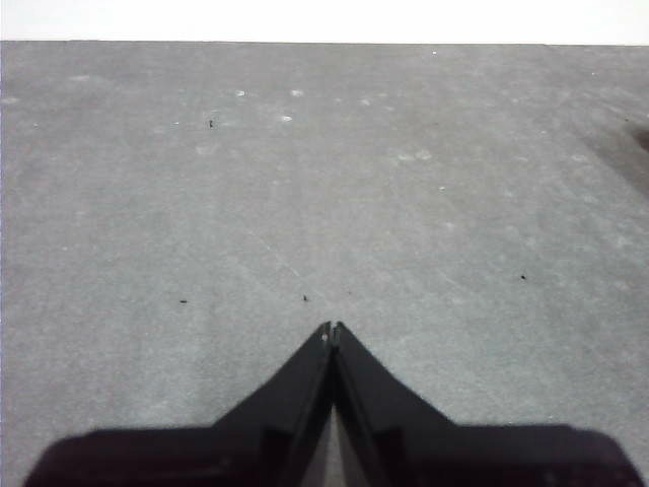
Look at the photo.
How far does the spot at pixel (43, 124) lie from the point of view of this shot, in cm?
Answer: 44.6
How far does the spot at pixel (630, 420) lie from the point of view of this shot, in cm?
Answer: 23.2
How far does the spot at pixel (177, 46) lie from the point of view of this shot, in cm?
Answer: 65.1
How far does the spot at pixel (478, 198) lie from the point of view of this shot, in cm?
Answer: 38.6
